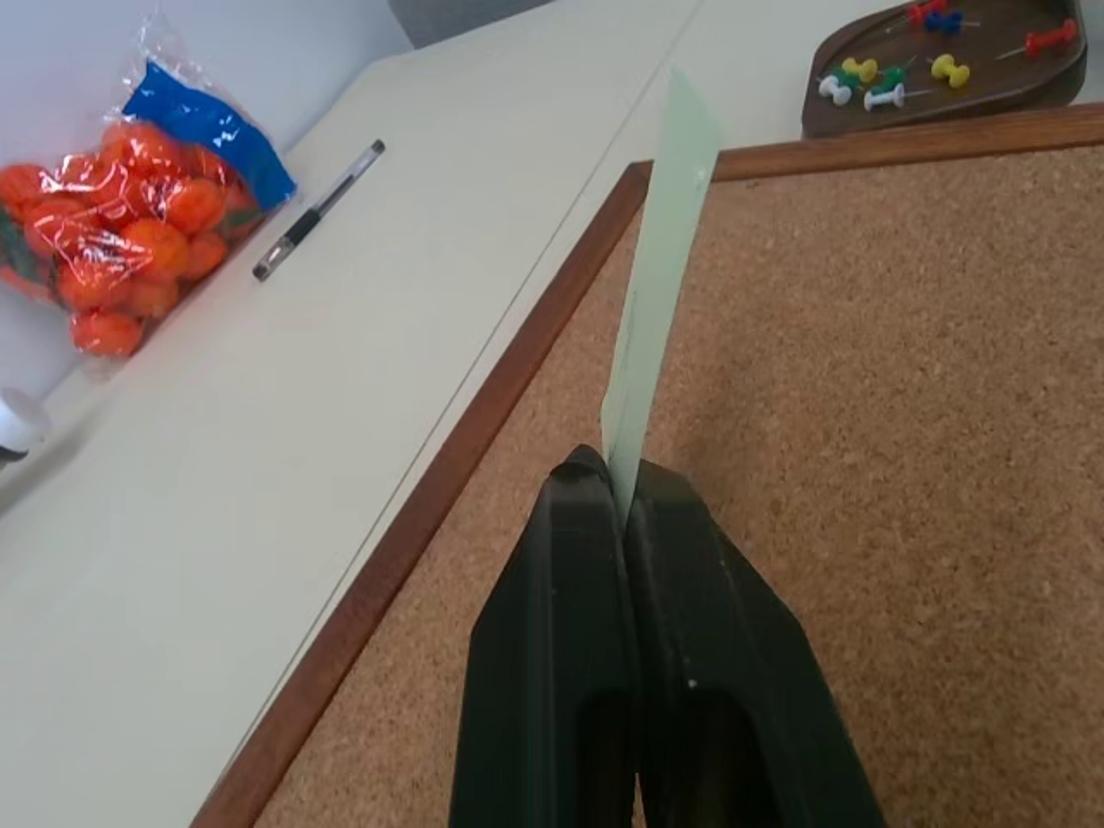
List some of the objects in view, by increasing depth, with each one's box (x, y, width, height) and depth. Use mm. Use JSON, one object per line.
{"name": "cork board", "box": [259, 148, 845, 680], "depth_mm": 167}
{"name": "brown tray", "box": [802, 0, 285, 136], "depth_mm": 211}
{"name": "push pin", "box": [995, 19, 83, 41], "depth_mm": 222}
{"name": "push pin", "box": [932, 53, 39, 37], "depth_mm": 235}
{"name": "push pin", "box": [864, 83, 69, 29], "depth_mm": 236}
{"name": "push pin", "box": [873, 55, 43, 38], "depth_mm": 245}
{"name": "push pin", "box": [818, 74, 34, 33], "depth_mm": 254}
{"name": "push pin", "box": [842, 57, 36, 28], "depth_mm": 255}
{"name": "bag of oranges", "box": [0, 55, 295, 302], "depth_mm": 438}
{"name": "black pen", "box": [252, 140, 133, 141], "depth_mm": 461}

